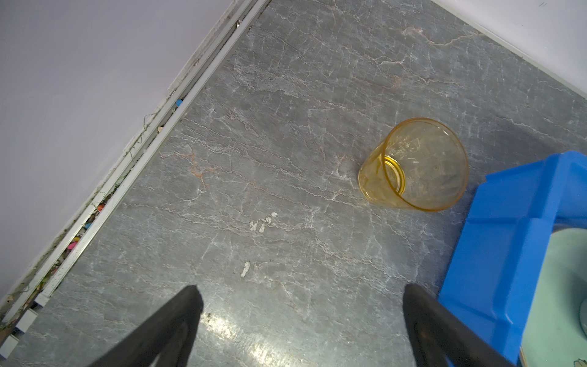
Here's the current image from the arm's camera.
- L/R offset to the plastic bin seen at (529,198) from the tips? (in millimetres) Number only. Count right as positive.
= 232
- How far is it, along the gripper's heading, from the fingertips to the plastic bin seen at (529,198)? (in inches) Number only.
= 4.4
